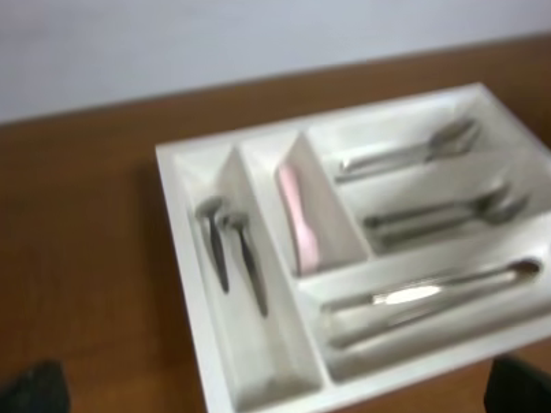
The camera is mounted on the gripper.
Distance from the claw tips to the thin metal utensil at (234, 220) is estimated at 15.7 inches.
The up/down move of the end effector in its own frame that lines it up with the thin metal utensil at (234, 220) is 5.5 inches down.
